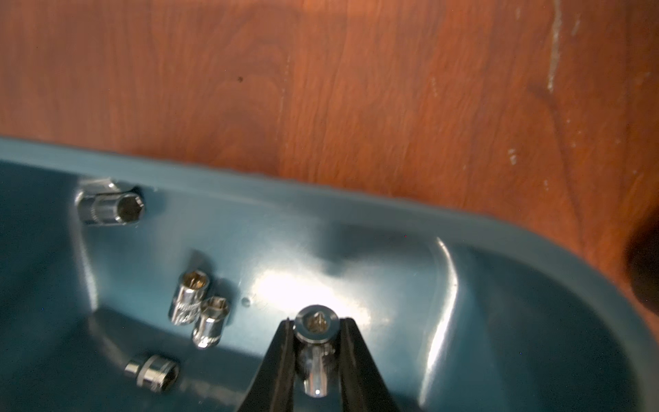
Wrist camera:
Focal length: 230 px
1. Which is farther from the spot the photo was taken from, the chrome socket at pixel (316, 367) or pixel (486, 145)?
pixel (486, 145)
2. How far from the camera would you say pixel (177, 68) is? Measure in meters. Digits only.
0.156
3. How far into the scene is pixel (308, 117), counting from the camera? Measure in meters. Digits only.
0.144
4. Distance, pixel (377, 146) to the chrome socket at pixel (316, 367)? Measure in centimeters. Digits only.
10.9
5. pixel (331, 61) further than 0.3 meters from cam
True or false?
False
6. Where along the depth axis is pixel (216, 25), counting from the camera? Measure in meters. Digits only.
0.146
